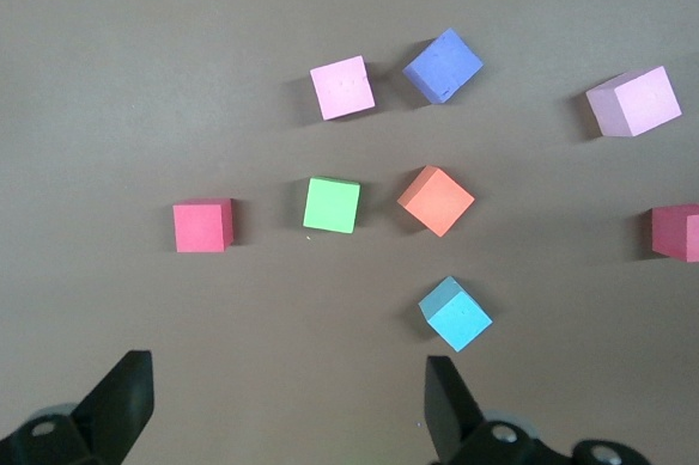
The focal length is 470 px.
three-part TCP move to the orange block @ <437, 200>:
150 millimetres right, 33 millimetres up, 395 millimetres forward
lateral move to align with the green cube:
26 millimetres right
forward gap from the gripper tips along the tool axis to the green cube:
397 millimetres
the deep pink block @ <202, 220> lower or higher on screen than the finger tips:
higher
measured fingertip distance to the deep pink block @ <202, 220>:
423 millimetres
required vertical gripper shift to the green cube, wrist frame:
34 millimetres up
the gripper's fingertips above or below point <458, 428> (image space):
above
